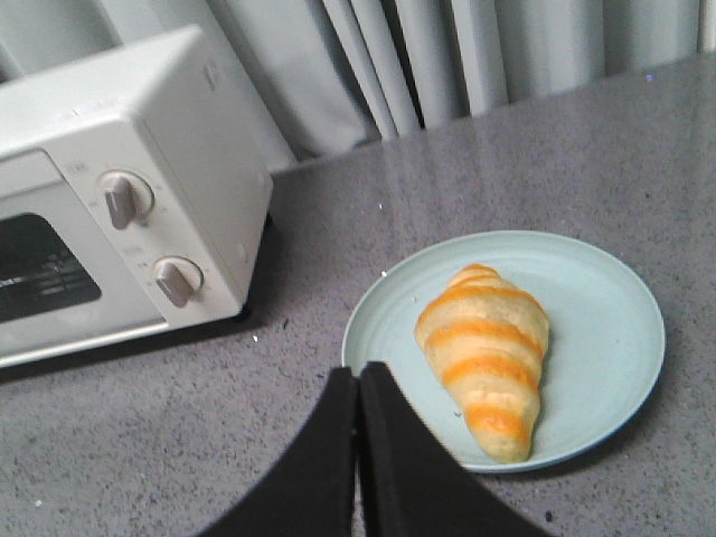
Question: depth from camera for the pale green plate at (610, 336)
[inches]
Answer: About 13.8 inches

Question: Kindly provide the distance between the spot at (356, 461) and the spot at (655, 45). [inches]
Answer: About 27.6 inches

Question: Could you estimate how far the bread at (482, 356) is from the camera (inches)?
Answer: About 12.5 inches

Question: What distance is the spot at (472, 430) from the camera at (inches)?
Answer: About 12.1 inches

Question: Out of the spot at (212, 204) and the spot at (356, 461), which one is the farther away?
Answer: The spot at (212, 204)

